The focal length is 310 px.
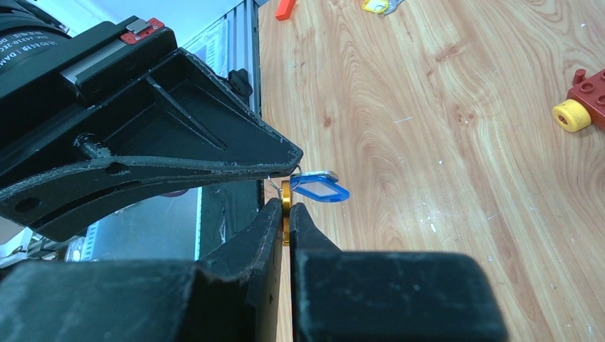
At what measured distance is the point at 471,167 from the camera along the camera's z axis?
30.5 cm

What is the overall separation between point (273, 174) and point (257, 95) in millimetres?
415

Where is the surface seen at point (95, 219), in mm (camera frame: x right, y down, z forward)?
(-98, 24, 145)

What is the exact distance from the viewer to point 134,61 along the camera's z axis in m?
0.136

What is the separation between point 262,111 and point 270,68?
0.285 ft

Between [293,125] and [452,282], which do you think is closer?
[452,282]

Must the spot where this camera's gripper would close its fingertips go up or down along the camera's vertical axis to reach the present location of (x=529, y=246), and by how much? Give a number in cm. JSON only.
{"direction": "down", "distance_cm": 4.8}

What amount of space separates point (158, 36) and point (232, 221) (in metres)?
0.350

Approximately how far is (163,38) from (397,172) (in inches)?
10.88

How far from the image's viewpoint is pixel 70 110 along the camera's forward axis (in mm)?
130

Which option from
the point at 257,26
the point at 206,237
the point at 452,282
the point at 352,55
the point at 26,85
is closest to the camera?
the point at 452,282

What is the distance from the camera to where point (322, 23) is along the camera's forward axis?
50.6 centimetres

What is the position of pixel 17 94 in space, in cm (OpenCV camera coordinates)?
(-10.8, -2.9, 11.6)

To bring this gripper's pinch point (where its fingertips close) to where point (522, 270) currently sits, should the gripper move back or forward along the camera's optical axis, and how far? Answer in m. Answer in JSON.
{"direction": "forward", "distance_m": 0.106}

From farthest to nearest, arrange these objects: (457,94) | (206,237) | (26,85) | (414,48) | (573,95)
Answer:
(206,237), (414,48), (457,94), (573,95), (26,85)

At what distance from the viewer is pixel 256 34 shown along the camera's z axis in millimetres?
613

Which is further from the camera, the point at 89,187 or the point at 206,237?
the point at 206,237

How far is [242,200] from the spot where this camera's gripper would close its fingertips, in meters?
0.324

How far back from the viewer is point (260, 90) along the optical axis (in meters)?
0.537

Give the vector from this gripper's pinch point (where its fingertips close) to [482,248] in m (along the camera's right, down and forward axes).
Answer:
(0.173, 0.054, 0.127)

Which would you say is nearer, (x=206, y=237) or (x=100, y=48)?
(x=100, y=48)

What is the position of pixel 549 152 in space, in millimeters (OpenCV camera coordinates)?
(226, -15, 273)

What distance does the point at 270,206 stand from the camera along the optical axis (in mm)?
136

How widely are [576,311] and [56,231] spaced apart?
342mm

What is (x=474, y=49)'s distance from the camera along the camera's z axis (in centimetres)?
34.5

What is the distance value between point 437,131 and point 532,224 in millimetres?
126

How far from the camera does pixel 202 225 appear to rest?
1.607 feet
